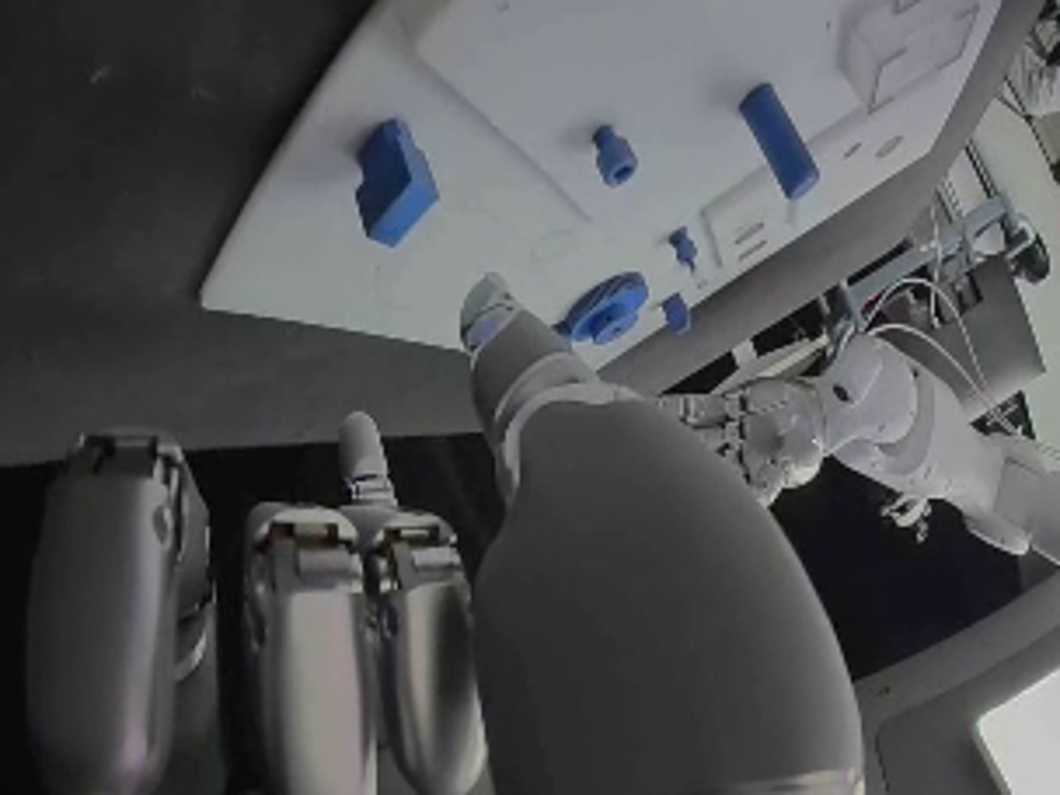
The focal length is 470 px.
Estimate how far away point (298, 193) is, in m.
0.136
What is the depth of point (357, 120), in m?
0.122
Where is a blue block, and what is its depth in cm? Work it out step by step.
Position in the image: (395, 190)
Edges: (372, 133), (409, 231)
Apparent size = sqrt((409 - 372)^2 + (231 - 133)^2) = 105 px
Actual size ≈ 2.7 cm
Distance from the camera = focal length * actual size / apparent size = 470 * 2.7 / 105 = 12.1 cm
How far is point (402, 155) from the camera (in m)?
0.119
